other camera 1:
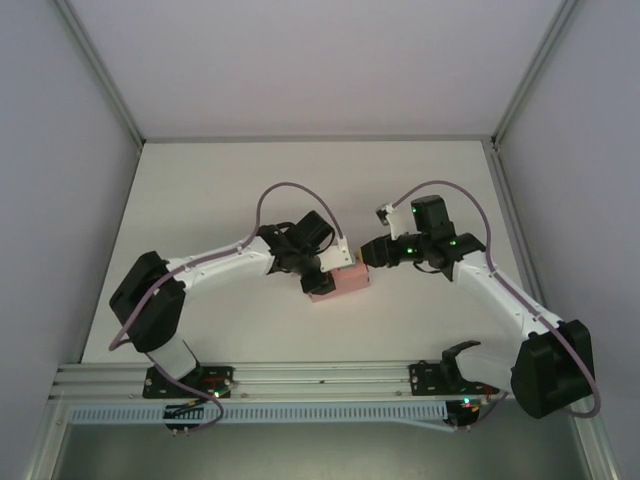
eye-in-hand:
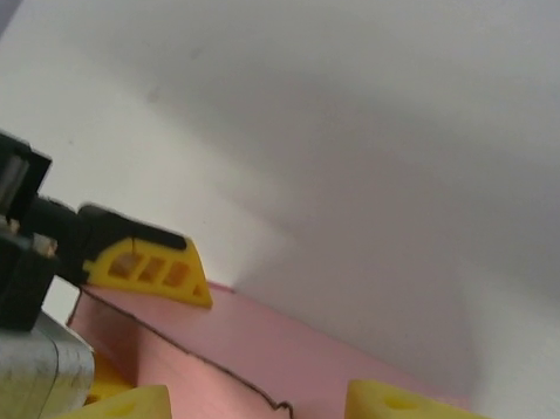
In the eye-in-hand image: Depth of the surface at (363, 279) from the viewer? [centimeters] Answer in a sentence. It's 24.6 cm away.
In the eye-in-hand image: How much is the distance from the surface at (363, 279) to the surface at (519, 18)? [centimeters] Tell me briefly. Around 15.7 cm.
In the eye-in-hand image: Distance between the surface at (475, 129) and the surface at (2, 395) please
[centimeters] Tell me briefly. About 23.2 cm, straight-line.
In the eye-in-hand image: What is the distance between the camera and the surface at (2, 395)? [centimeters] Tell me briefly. 11.1 cm or so.
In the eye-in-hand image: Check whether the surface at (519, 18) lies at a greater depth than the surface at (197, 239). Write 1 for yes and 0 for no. 0
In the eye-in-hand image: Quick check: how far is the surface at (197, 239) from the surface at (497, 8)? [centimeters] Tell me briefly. About 22.2 cm apart.
